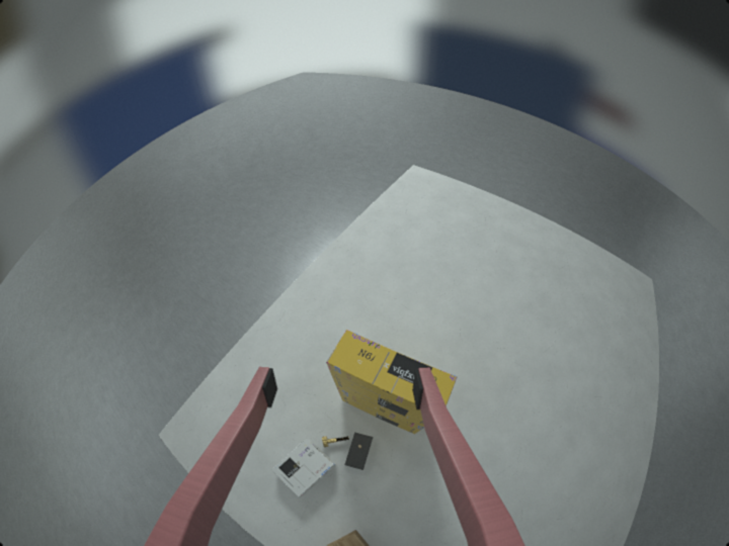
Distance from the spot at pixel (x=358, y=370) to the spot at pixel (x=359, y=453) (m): 0.212
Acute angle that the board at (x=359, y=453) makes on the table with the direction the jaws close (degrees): 74
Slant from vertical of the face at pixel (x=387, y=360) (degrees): 90
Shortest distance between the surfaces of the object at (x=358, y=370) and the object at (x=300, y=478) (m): 0.091
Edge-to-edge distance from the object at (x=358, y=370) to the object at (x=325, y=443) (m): 0.052
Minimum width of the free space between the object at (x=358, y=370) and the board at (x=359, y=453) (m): 0.035
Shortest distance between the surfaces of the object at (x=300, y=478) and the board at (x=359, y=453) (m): 0.014
